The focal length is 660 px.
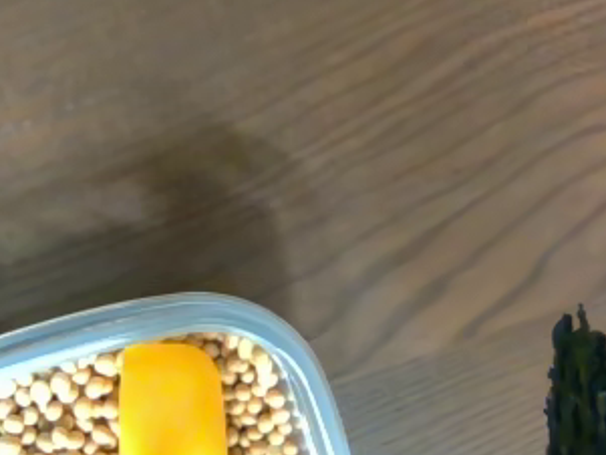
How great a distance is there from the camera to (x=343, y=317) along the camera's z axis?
11.55 inches

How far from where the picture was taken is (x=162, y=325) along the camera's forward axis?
20.2 centimetres

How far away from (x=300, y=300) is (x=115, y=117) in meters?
0.11

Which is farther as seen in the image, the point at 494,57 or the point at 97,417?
the point at 494,57

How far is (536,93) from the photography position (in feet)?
1.00

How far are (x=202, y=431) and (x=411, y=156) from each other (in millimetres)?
156

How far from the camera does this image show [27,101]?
0.818 feet

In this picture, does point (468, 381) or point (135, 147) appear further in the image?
point (468, 381)

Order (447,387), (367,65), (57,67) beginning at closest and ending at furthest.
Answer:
1. (57,67)
2. (367,65)
3. (447,387)

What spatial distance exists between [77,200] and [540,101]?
0.682 feet

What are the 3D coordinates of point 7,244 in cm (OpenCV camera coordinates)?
(-12.1, 0.8, 25.3)

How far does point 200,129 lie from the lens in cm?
26.9

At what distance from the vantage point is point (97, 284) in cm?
26.5

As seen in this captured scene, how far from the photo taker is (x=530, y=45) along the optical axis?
0.994 feet

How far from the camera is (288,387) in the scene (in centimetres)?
22.1

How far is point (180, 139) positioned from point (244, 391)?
0.11 meters

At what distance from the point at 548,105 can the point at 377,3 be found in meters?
0.09

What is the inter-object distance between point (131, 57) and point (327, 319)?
0.14 m

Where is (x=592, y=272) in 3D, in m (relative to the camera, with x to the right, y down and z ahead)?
(0.129, 0.020, 0.322)

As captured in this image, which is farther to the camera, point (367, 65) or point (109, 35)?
point (367, 65)

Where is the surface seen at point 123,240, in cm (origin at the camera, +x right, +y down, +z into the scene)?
(-7.5, 0.6, 26.5)

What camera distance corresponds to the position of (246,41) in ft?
0.89

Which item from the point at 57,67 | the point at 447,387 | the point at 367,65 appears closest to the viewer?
the point at 57,67
